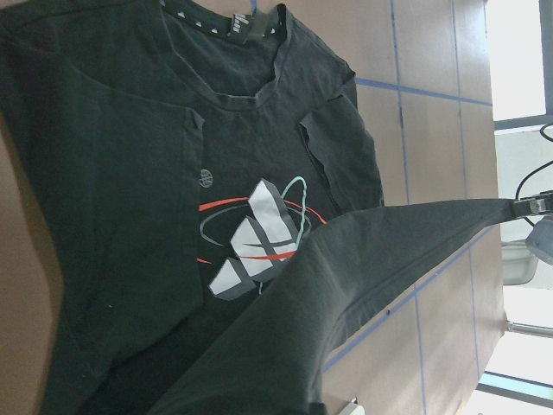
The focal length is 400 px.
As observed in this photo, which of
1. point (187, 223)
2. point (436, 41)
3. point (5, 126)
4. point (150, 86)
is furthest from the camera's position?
point (436, 41)

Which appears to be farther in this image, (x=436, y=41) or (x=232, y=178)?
(x=436, y=41)

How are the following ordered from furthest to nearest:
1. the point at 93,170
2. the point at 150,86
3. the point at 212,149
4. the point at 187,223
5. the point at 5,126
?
the point at 212,149 > the point at 187,223 > the point at 150,86 > the point at 93,170 > the point at 5,126

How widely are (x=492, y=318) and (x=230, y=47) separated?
1.295 metres

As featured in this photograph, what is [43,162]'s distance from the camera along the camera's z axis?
0.924 feet

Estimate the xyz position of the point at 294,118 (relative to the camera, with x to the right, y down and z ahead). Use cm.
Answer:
(2.2, -11.5, 50.3)

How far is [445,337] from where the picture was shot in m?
0.952

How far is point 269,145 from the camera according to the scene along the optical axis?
464mm

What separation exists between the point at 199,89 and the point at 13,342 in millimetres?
257

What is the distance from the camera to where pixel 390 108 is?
2.407 ft

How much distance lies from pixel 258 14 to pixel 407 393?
2.326ft

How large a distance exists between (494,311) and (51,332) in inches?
55.59

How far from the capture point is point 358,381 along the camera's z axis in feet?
2.042

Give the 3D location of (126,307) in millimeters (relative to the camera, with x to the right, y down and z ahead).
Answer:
(-122, 79, 326)

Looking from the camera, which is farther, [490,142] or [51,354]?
[490,142]

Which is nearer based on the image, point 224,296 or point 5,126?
point 5,126

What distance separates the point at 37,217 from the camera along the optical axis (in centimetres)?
27.9

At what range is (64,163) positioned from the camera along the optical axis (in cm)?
29.2

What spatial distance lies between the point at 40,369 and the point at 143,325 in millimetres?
81

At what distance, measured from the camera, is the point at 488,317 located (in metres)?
1.273

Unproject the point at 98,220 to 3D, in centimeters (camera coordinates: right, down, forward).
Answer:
(-13.8, 0.8, 30.9)

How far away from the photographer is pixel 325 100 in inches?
21.98

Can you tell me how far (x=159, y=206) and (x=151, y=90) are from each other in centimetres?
10.0
